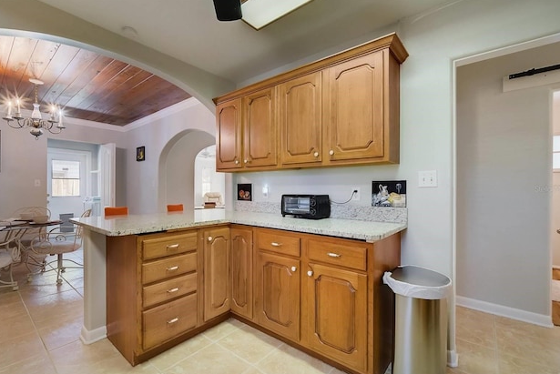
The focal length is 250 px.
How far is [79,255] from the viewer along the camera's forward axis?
4.36 m

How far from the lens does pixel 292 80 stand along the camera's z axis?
7.20 ft

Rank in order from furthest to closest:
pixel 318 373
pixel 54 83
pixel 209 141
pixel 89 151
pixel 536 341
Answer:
pixel 89 151 > pixel 209 141 > pixel 54 83 > pixel 536 341 > pixel 318 373

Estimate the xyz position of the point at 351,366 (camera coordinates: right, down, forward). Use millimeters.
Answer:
(434, 1097, 1547)

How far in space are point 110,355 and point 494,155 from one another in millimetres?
3607

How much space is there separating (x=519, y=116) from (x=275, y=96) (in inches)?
86.5

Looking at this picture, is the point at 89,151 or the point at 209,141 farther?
the point at 89,151

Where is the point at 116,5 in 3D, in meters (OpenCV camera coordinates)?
(-1.16, -1.28, 1.80)

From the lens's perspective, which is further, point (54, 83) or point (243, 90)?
point (54, 83)

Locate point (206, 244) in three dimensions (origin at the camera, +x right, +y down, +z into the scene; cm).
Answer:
(-59, 46, 202)

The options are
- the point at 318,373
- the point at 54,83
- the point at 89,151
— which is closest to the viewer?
the point at 318,373

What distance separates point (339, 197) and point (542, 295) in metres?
1.92

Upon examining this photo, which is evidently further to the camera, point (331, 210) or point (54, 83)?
point (54, 83)

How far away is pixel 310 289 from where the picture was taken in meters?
1.71

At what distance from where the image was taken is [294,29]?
2069mm

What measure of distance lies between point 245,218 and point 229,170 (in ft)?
2.51

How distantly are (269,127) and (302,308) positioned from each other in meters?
1.53

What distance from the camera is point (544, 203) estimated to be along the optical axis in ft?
7.23

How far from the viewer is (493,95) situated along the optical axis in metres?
2.41

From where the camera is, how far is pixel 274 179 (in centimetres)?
275

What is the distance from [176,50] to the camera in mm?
2388

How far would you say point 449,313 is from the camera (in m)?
1.76

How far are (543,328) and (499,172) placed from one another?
135cm
